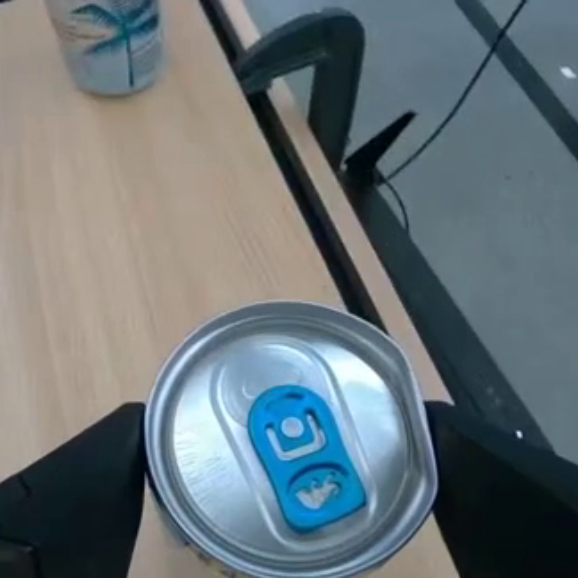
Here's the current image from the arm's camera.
Could you tell me how far to the left or right the canned beverage at (289,454) is from the fingers? Tell me briefly. 0.002 meters to the left, roughly.
